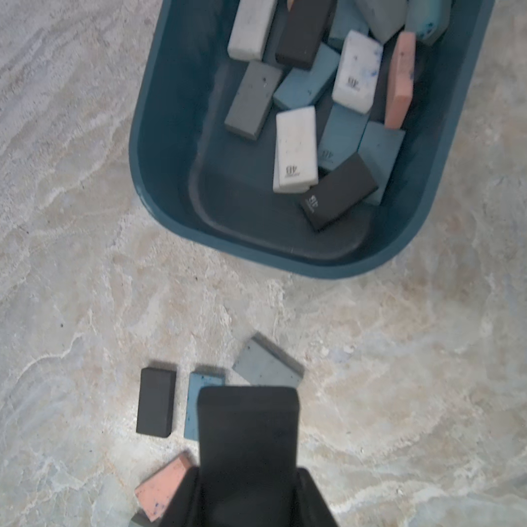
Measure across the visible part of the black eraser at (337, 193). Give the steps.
Real span ~ 2.5 cm
Edges: (325, 176), (349, 209)
Span in pixels = sqrt((349 - 325)**2 + (209 - 176)**2) = 41 px
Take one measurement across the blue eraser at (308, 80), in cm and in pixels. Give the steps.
Real span ~ 2.6 cm
Edges: (292, 68), (324, 92)
Span in pixels = sqrt((324 - 292)**2 + (92 - 68)**2) = 40 px
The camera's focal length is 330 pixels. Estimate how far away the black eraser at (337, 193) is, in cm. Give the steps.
Distance from the camera = focal length * real span / span in pixels = 330 * 2.5 / 41 = 20.1 cm
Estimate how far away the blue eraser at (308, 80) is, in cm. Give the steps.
Distance from the camera = focal length * real span / span in pixels = 330 * 2.6 / 40 = 21.4 cm
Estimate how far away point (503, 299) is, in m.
0.21
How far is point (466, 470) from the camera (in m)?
0.21
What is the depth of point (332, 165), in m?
0.22
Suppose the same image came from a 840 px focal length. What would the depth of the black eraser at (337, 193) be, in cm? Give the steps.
Distance from the camera = focal length * real span / span in pixels = 840 * 2.5 / 41 = 51.2 cm
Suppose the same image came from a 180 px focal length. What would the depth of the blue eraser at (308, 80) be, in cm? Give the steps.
Distance from the camera = focal length * real span / span in pixels = 180 * 2.6 / 40 = 11.7 cm
